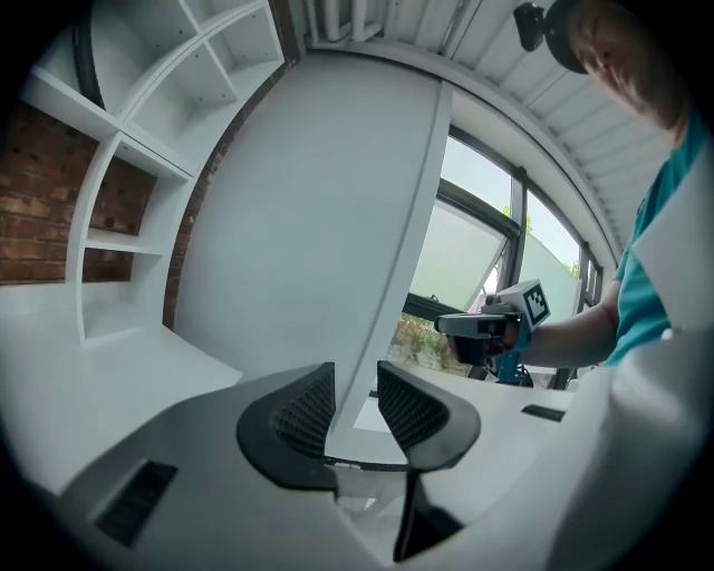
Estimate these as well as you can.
> I'm wondering how far the spot at pixel [213, 202] is from the spot at pixel [287, 300]. Report lengths in centimetres. Roughly is fine. Answer in JSON.
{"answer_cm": 65}
> Measured from the camera, is the spot at pixel [428, 347] farther than the spot at pixel [347, 126]? Answer in JSON.
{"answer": true}
> How far is the spot at pixel [432, 167] located from the spot at pixel [347, 126]? Report lengths in centimetres. Roughly is fine. Answer in JSON.
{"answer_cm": 48}
> Does the gap between the lens and the spot at pixel [312, 190] exceed 100 centimetres? Answer in JSON.
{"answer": false}
